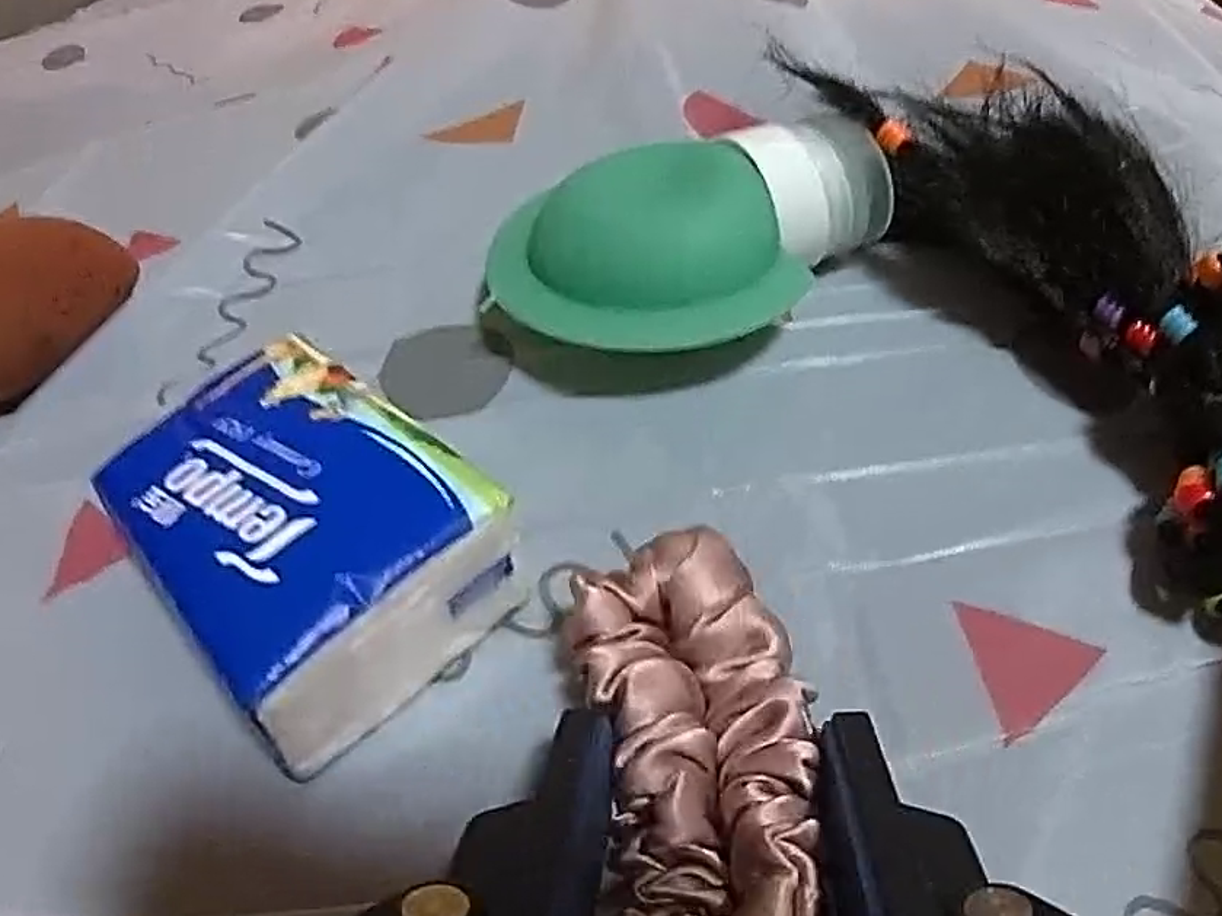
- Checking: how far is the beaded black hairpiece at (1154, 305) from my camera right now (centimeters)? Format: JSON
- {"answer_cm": 16.3}
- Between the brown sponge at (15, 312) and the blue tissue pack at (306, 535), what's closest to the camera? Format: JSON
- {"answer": "blue tissue pack"}
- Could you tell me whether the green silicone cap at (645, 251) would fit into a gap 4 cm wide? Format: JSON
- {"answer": false}
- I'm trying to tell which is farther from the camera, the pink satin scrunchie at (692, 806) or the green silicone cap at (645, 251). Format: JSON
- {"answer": "green silicone cap"}
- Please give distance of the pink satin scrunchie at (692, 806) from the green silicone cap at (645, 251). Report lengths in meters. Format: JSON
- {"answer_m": 0.113}
